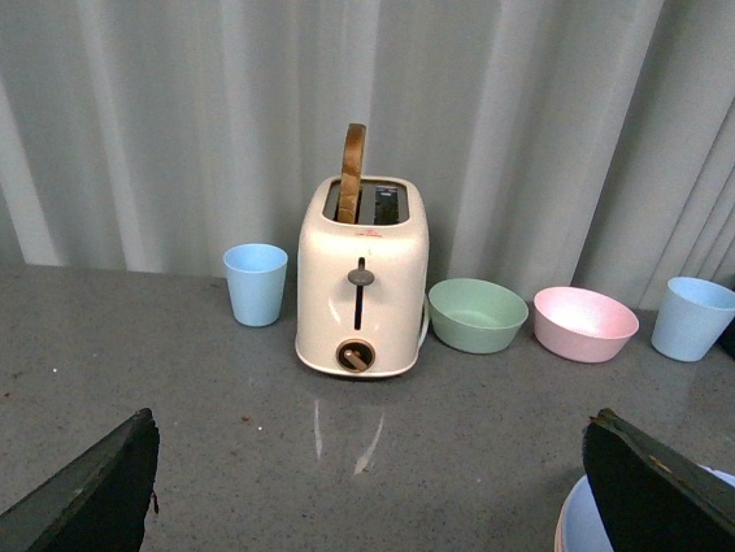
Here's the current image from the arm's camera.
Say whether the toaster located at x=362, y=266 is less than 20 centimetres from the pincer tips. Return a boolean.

false

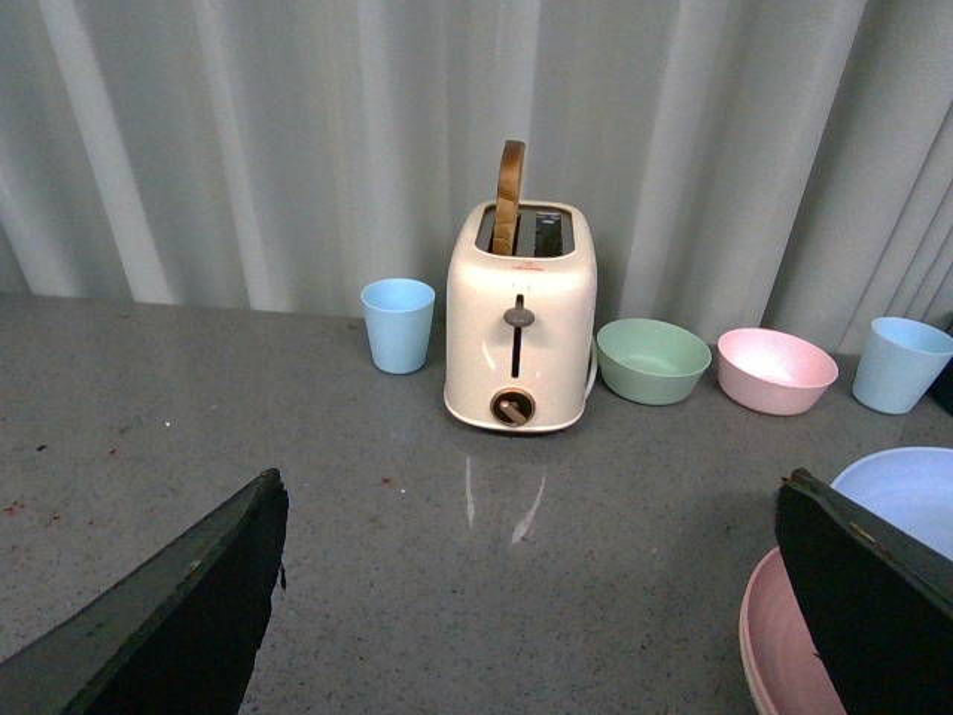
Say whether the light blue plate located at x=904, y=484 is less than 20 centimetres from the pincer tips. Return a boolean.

false

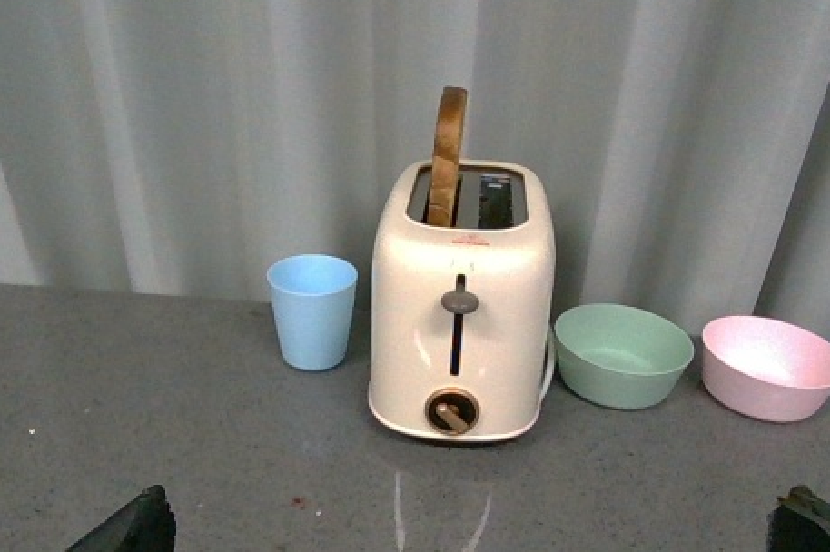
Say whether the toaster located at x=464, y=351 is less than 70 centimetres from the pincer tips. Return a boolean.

true

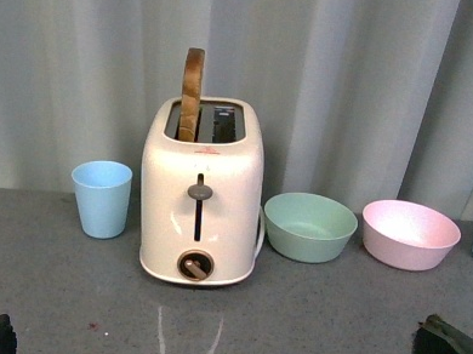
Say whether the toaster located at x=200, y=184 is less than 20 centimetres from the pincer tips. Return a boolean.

false

